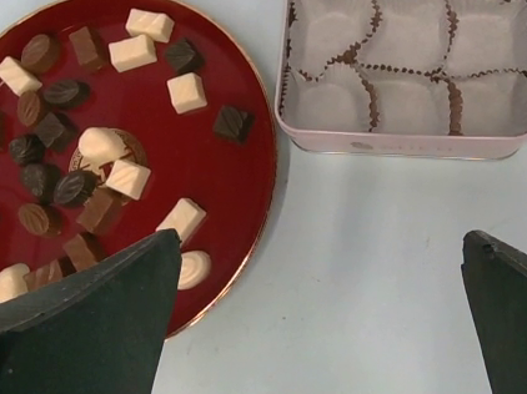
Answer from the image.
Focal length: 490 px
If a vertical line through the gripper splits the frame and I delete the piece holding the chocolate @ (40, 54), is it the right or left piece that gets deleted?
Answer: left
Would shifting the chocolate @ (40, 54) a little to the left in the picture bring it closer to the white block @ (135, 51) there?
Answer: no
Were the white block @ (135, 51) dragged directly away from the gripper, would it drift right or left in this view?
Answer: left
